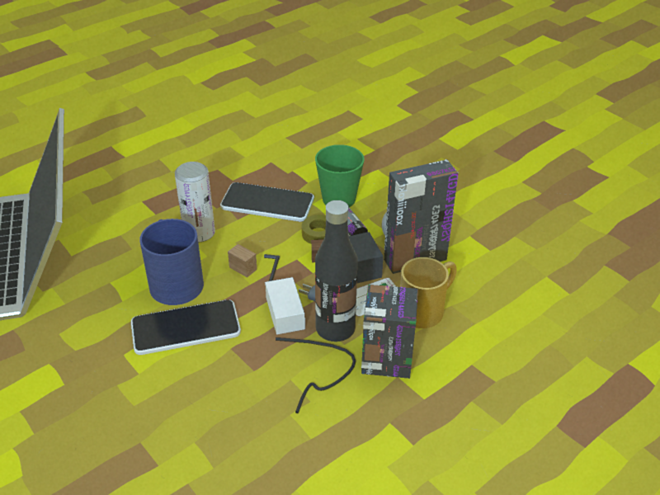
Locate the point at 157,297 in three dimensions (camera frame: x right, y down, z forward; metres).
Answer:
(-0.266, 0.077, 1.274)

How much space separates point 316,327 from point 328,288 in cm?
10.4

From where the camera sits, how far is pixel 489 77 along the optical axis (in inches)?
70.93

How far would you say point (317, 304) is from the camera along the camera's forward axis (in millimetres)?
1193

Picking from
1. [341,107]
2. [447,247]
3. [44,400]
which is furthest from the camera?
[341,107]

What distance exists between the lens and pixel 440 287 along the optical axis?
1193 mm

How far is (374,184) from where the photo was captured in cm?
151.1

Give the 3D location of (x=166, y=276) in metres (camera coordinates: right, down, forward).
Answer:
(-0.246, 0.044, 1.236)

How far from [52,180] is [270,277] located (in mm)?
367

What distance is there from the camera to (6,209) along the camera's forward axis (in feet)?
4.698

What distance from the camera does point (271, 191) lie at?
148.0cm

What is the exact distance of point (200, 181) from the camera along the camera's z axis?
1.306 m

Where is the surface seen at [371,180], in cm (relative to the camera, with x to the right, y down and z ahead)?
(7.7, -12.4, 152.0)

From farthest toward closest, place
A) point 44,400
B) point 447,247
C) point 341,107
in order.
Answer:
point 341,107, point 447,247, point 44,400

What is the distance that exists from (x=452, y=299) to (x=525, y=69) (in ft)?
2.497

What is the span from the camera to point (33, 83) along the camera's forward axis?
1.776 metres

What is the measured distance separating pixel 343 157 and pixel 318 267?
0.372 meters

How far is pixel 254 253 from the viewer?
51.68 inches

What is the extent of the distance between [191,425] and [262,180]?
55.2cm

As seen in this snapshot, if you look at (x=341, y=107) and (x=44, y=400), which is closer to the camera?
(x=44, y=400)

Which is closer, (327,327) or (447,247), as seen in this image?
(327,327)

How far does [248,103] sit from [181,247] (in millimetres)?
515
